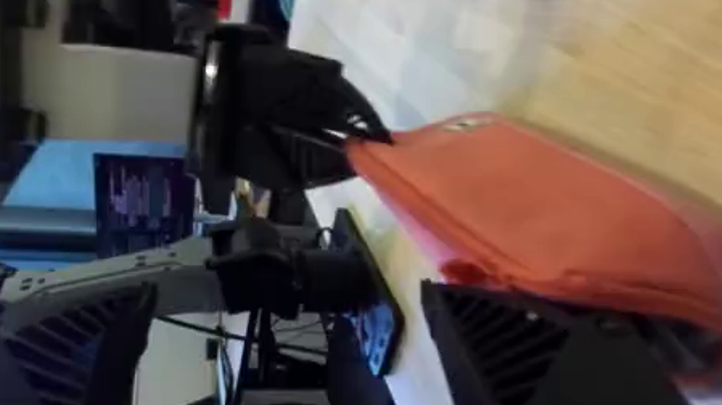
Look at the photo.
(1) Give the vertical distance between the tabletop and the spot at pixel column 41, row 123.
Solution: About 0.28 m.
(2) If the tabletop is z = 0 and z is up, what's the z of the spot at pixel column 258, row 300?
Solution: About 0.11 m.
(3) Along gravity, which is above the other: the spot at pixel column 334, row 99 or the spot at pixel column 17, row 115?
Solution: The spot at pixel column 17, row 115.
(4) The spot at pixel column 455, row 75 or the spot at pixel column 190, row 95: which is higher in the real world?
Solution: The spot at pixel column 190, row 95.
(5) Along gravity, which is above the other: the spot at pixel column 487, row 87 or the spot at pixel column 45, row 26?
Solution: The spot at pixel column 45, row 26.
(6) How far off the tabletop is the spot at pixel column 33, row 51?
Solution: About 0.28 m.
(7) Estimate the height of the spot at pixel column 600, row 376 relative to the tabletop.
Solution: About 0.14 m.
